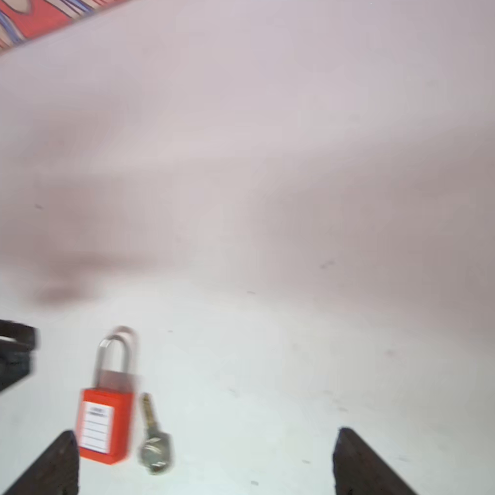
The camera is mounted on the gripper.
(1) If I jog the gripper right, will it be heading toward the padlock?
Solution: no
(2) Move the key, not the camera: which way, horizontally, gets it centred in the image?
Solution: right
